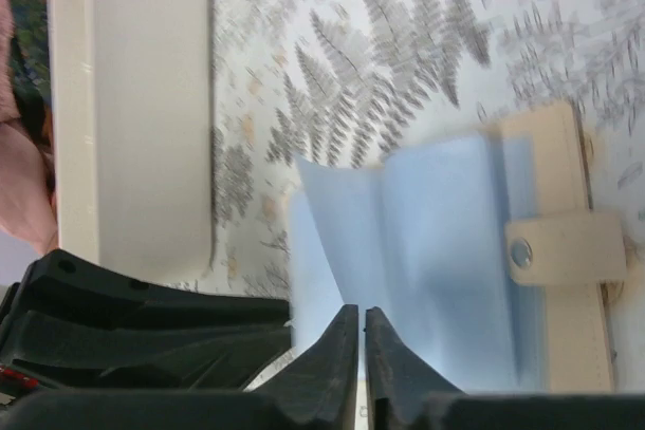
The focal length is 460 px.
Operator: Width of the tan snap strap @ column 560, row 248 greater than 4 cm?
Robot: No.
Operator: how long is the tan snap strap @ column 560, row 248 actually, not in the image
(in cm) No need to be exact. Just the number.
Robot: 4
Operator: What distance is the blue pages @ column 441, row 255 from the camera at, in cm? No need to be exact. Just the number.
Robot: 19
